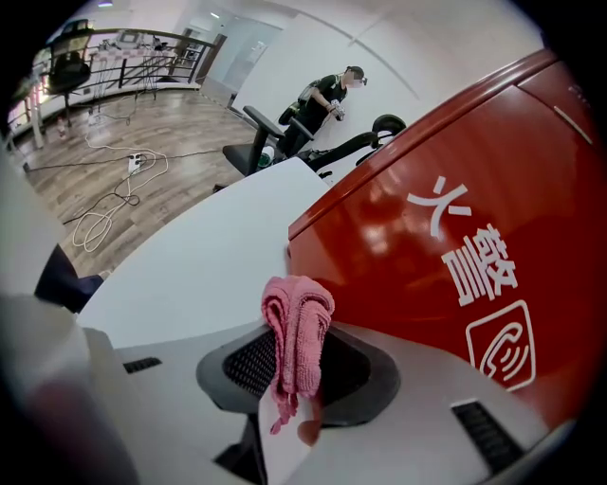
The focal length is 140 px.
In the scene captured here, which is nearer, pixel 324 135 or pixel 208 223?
pixel 208 223

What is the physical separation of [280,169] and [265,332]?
32.5 cm

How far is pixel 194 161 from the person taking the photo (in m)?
1.029

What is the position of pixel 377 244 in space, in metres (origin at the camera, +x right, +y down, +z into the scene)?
(0.054, -0.003, 0.093)

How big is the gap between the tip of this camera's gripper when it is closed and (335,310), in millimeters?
36

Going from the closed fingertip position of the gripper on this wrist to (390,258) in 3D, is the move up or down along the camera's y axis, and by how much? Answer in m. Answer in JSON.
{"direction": "up", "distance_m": 0.047}

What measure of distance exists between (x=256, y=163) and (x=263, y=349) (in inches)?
31.60

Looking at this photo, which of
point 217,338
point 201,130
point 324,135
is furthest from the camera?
point 324,135

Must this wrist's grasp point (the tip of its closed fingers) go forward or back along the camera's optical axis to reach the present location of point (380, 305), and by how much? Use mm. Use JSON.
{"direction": "back", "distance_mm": 24}

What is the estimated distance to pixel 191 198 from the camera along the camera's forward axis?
0.882 m

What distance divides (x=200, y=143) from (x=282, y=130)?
55.74 inches

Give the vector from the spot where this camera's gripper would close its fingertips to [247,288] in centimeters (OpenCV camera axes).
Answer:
(-4.8, -1.2, 3.5)

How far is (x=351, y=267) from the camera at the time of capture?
4.16 inches

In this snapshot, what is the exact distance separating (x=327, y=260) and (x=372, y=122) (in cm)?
253.6

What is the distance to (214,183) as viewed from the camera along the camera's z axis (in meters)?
1.076

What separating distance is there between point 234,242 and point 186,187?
1.187 meters

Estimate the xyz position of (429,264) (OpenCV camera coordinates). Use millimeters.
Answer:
(73, 9, 64)

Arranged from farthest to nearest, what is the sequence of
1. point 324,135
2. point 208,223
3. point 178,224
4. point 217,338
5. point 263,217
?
point 324,135, point 263,217, point 208,223, point 178,224, point 217,338

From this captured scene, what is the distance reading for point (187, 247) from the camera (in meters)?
0.120

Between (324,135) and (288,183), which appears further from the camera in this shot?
(324,135)

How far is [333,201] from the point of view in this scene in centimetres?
13.4

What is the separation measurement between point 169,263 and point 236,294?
0.070m

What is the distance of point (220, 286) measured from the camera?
126 mm

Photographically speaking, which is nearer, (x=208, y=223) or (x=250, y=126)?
(x=208, y=223)

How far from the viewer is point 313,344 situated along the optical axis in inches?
2.95

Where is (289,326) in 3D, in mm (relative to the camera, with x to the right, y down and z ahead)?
(-6, 46, 79)

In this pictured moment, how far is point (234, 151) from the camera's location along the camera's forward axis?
69.8cm
